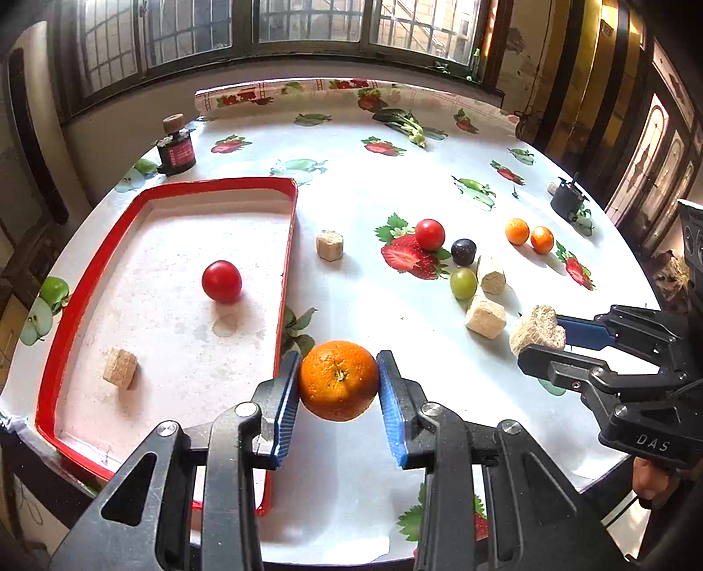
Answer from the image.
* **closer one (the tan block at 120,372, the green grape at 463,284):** the tan block
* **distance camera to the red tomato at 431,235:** 24.4 cm
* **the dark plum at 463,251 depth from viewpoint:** 24.1 cm
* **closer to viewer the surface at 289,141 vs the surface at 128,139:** the surface at 289,141
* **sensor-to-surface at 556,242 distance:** 30.4 cm
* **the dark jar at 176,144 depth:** 30.9 cm
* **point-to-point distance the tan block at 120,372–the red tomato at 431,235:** 28.5 cm
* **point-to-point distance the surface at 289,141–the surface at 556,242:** 46.1 cm
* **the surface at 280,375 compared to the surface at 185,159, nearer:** the surface at 280,375
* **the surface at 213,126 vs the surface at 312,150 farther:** the surface at 213,126
